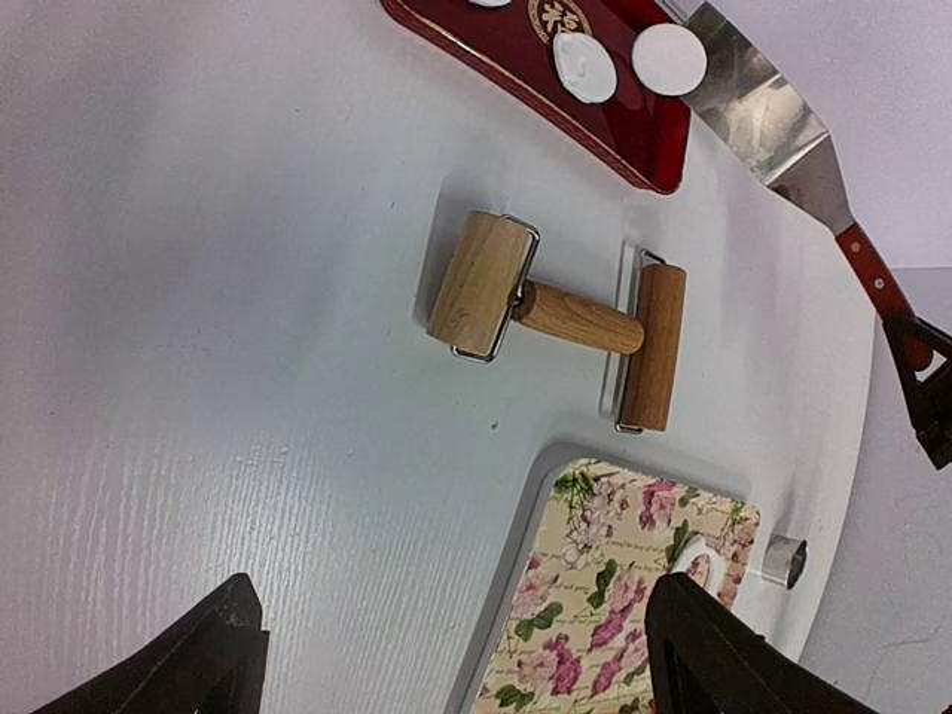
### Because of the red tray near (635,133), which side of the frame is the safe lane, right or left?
Left.

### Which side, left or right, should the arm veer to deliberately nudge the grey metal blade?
Right.

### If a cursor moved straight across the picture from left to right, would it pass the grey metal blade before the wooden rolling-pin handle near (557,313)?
No.

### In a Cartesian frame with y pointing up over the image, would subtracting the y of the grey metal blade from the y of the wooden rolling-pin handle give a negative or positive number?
Negative.

